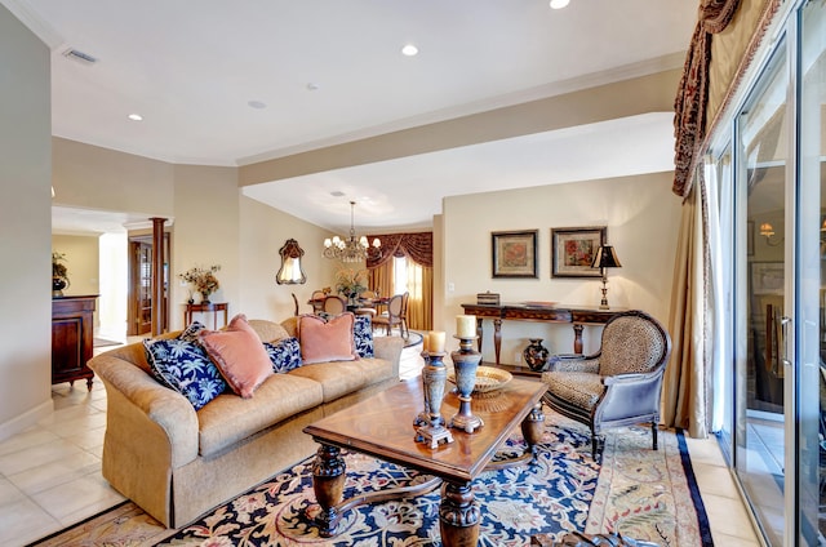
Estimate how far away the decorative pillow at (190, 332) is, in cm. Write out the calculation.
Edges: (200, 322), (185, 340)
True size ~ 16.3 cm
Size in the image = sqrt((200 - 185)**2 + (340 - 322)**2) = 23 px
Focal length ~ 390 px
Distance from the camera = focal length * true size / size in the image = 390 * 16.3 / 23 = 276.4 cm
